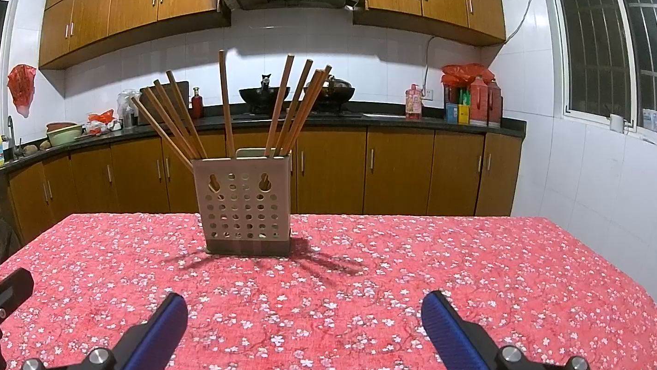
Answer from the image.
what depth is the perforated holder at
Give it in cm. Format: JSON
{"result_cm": 37.3}
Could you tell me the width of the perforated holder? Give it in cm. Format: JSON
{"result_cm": 13.0}
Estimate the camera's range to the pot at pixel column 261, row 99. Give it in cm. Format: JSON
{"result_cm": 155.1}
